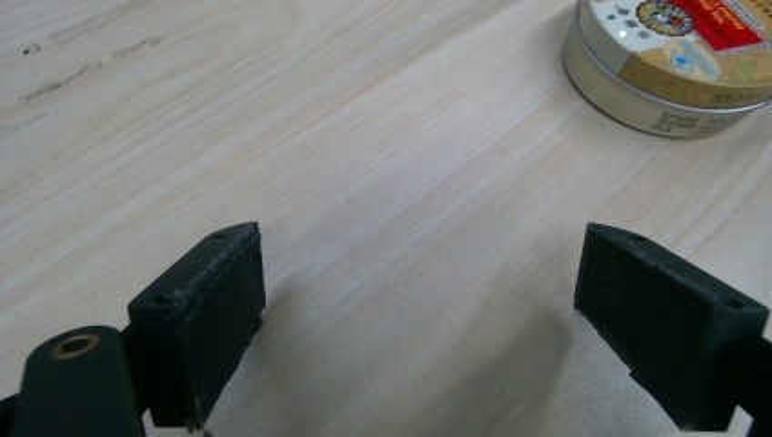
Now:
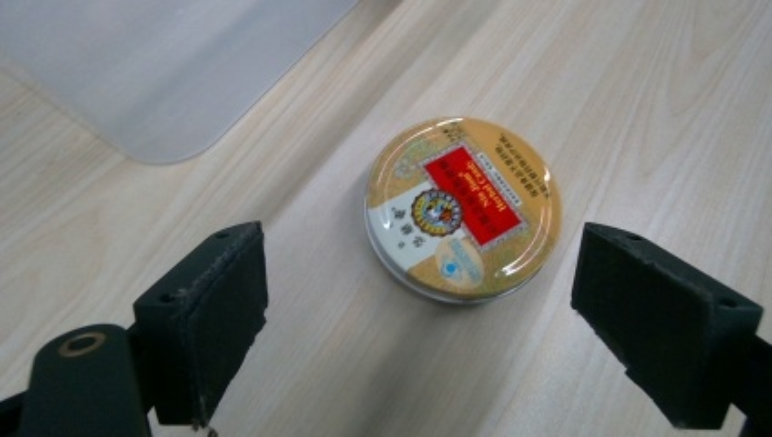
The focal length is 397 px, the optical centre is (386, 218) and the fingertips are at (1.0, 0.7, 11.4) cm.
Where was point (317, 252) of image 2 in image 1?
[505, 62]
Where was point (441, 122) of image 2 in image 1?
out of view
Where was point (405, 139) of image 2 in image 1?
out of view
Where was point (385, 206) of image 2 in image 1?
[607, 4]
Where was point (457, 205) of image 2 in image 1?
[687, 16]
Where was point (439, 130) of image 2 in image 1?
out of view
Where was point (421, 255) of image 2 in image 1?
[647, 45]
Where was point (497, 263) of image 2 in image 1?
[736, 67]
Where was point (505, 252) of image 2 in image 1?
[745, 60]
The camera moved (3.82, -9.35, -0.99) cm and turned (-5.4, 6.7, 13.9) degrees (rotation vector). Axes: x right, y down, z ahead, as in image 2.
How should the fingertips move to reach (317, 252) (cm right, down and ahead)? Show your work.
In image 1: (505, 62)
Lens distortion: small
Without the rotation = (505, 62) rotated by (5.4, -6.7, -13.9) degrees = (415, 2)
Parallax in y = 2 - 252 = -250 px
Pixels from centre = 2 - 218 = -216 px
Depth = (focal length * move down - pixels from centre * move ahead) / parallax = (397 * (-9.35) - (-216) * (-0.99)) / (-250) = (-3711.95 - 213.84) / (-250) = -3925.79 / (-250) = 15.7 cm
Right of the camera = (x - centre x) * depth / focal length = (317 - 386) * 15.7 / 397 = -2.7 cm
Down from the camera = (y - centre y) * depth / focal length = (252 - 218) * 15.7 / 397 = 1.3 cm
From the fingertips = (right, down, depth) - fingertips = (-2.7, 1.3, 15.7) - (1.0, 0.7, 11.4) = (-3.7, 0.6, 4.3) cm
Between the fingers? no
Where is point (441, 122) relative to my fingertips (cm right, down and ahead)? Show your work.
In image 1: out of view, so can't triangulate
Depth ≈ 15.3 cm
Right of the camera = (x - centre x) * depth / focal length = (441 - 386) * 15.3 / 397 = 2.1 cm
Down from the camera = (y - centre y) * depth / focal length = (122 - 218) * 15.3 / 397 = -3.7 cm
From the fingertips = (right, down, depth) - fingertips = (2.1, -3.7, 15.3) - (1.0, 0.7, 11.4) = (1.1, -4.4, 3.9) cm
Between the fingers? no
